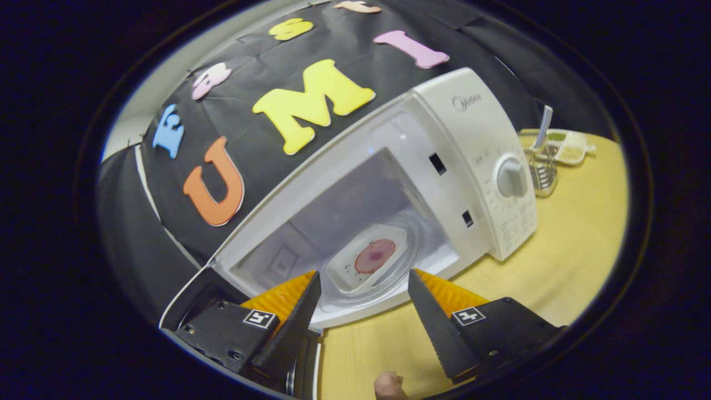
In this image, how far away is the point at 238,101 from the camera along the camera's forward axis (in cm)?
41.3

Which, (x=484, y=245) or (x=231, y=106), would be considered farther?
(x=231, y=106)

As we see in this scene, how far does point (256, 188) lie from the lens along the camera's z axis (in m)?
0.488

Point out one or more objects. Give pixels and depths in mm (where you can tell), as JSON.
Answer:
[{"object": "table", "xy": [566, 239]}, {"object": "white microwave", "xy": [472, 144], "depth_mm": 114}, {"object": "small dish", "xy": [566, 145]}, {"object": "wire holder", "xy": [541, 166]}]

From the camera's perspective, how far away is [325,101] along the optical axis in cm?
43.1

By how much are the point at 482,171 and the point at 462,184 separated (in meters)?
0.029

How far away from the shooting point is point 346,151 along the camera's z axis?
5.86 inches

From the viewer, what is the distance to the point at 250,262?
257 millimetres

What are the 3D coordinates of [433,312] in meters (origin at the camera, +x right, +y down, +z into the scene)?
(0.045, 0.073, 0.079)

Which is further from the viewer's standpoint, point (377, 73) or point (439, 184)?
point (377, 73)

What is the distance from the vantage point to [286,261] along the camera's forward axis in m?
0.366

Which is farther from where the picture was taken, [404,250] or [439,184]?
[404,250]

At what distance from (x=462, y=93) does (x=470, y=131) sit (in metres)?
0.038

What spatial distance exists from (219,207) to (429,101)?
2.155ft

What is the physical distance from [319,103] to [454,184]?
18.14 inches

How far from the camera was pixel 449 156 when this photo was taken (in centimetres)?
13.6

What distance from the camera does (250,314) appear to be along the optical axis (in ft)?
0.203

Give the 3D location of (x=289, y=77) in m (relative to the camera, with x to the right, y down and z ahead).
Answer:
(-0.221, -0.467, 0.403)
